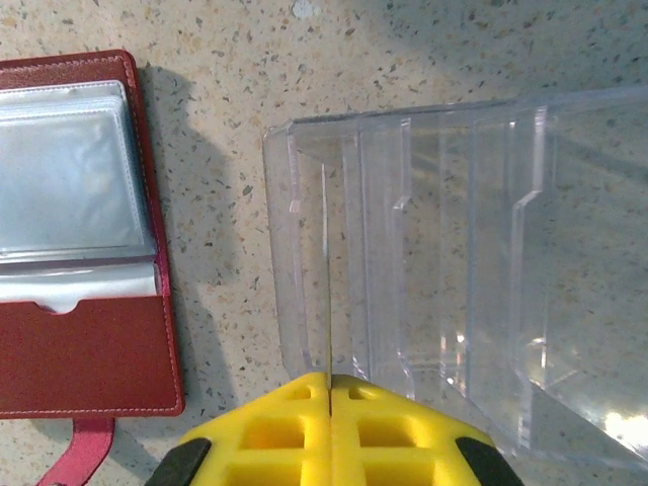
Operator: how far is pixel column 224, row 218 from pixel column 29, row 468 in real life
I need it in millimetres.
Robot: 174 mm
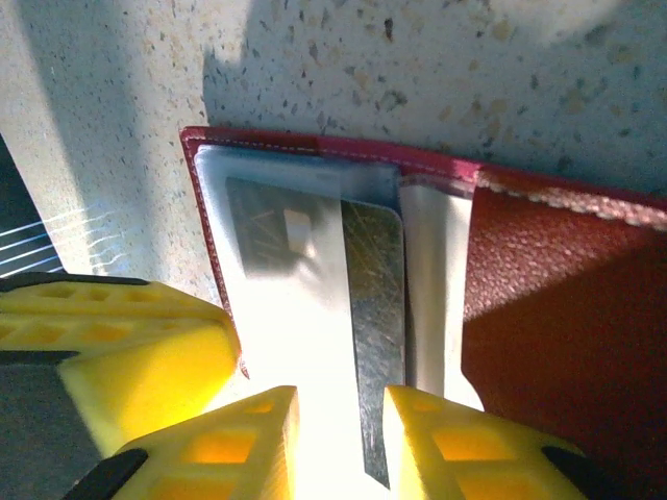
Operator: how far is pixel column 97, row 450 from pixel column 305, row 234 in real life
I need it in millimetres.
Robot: 64 mm
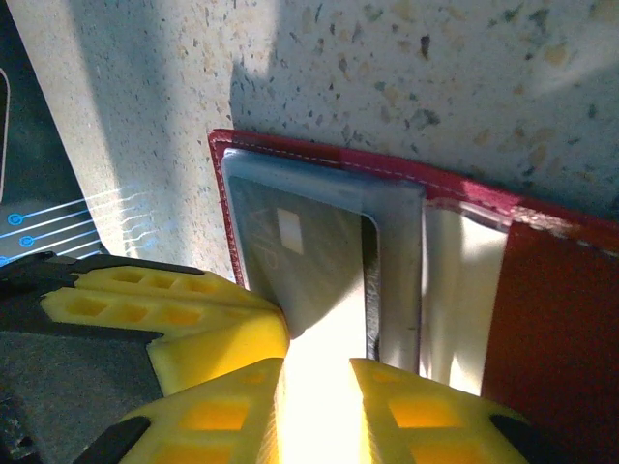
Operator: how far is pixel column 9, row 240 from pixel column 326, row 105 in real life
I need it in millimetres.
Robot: 638 mm
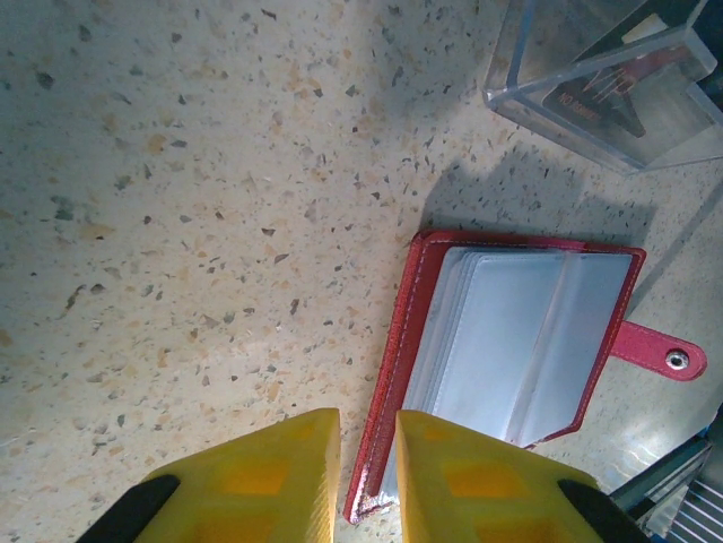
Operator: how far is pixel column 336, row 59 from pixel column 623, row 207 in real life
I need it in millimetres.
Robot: 167 mm
